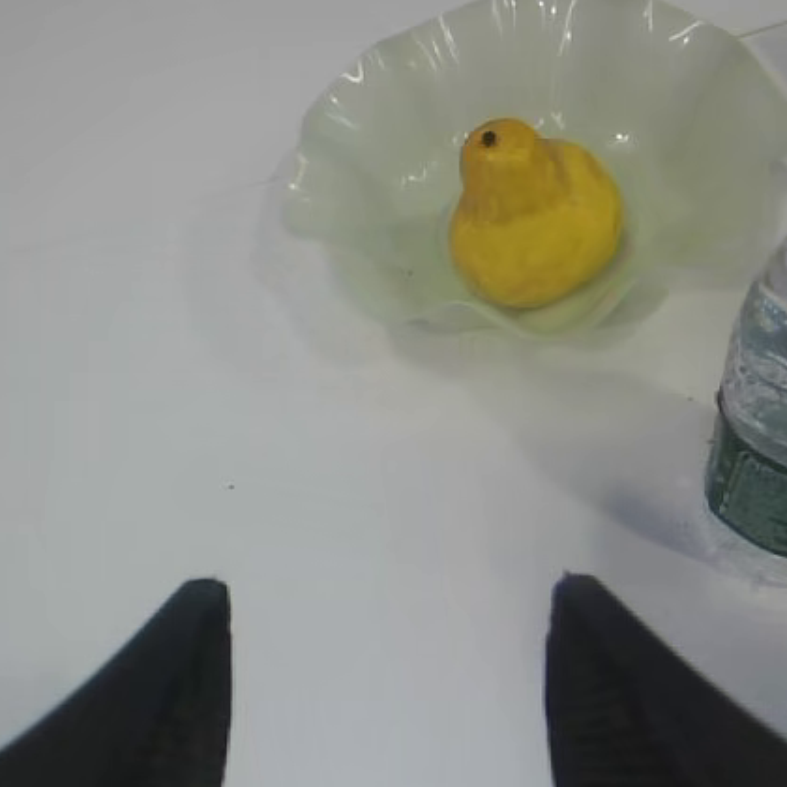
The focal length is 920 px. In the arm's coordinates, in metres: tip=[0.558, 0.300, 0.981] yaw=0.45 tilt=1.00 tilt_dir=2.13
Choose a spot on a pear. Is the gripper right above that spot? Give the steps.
Pear: at (533, 210)
Going straight down, the gripper lands: below the picture
Gap right in the picture: about 0.037 m
Gap up in the picture: about 0.236 m
Picture right, in the arm's axes = (cos(yaw), sin(yaw)) = (cos(0.45), sin(0.45)) = (0.900, 0.435)
Picture up, in the arm's axes = (-sin(yaw), cos(yaw)) = (-0.435, 0.900)
Move = gap right * picture right + gap up * picture up = 0.037 * (0.900, 0.435) + 0.236 * (-0.435, 0.900) = (-0.069, 0.228) m
Goal = tip + move = (0.558, 0.300) + (-0.069, 0.228) = (0.489, 0.528) m
Length of the move = sqrt((-0.069)^2 + 0.228^2) = 0.238 m
Lined up (within 0.02 m)? 0.238 >= 0.02, so no
